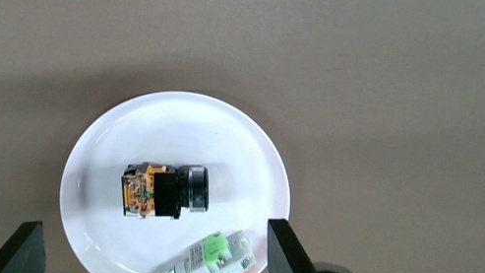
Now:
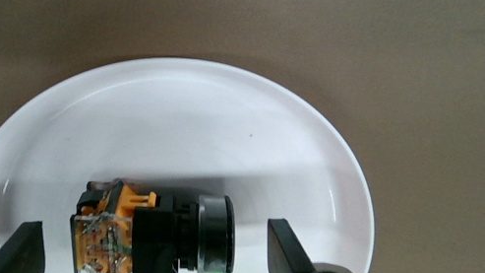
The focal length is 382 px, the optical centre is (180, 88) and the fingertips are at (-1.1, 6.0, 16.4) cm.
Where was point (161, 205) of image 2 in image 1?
[168, 171]
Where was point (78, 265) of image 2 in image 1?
[125, 205]
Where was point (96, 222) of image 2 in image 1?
[135, 178]
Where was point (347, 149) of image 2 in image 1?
[269, 140]
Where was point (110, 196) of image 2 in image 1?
[141, 169]
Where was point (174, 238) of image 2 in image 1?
[176, 187]
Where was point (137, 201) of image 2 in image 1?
[156, 170]
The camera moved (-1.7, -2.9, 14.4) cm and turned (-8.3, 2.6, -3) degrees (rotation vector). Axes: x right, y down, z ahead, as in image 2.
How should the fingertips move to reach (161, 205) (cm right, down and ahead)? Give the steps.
In image 1: (168, 171)
Lens distortion: small
Without the rotation = (168, 171) rotated by (8.3, -2.6, 3) degrees = (148, 113)
Parallax in y = 113 − 205 = -92 px
Pixels from centre = 113 − 88 = 25 px
Depth = (focal length × move down − pixels from centre × move ahead) / parallax = (382 × (-2.9) − 25 × 14.4) / (-92) = (-1107.8 − 360) / (-92) = -1467.8 / (-92) = 16.0 cm
Right of the camera = (x − centre x) × depth / focal length = (161 − 180) × 16.0 / 382 = -0.8 cm
Down from the camera = (y − centre y) × depth / focal length = (205 − 88) × 16.0 / 382 = 4.9 cm
From the fingertips = (right, down, depth) − fingertips = (-0.8, 4.9, 16.0) − (-1.1, 6.0, 16.4) = (0.3, -1.1, -0.4) cm
Would closing now pinch that exact spot? maybe
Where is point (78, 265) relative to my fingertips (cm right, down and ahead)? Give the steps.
In image 1: (125, 205)
Lens distortion: small
Without the rotation = (125, 205) rotated by (8.3, -2.6, 3) degrees = (105, 144)
Parallax in y = 144 − 265 = -121 px
Pixels from centre = 144 − 88 = 56 px
Depth = (focal length × move down − pixels from centre × move ahead) / parallax = (382 × (-2.9) − 56 × 14.4) / (-121) = (-1107.8 − 806.4) / (-121) = -1914.2 / (-121) = 15.8 cm
Right of the camera = (x − centre x) × depth / focal length = (78 − 180) × 15.8 / 382 = -4.2 cm
Down from the camera = (y − centre y) × depth / focal length = (265 − 88) × 15.8 / 382 = 7.3 cm
From the fingertips = (right, down, depth) − fingertips = (-4.2, 7.3, 15.8) − (-1.1, 6.0, 16.4) = (-3.1, 1.3, -0.6) cm
Would closing now pinch that exact spot? maybe
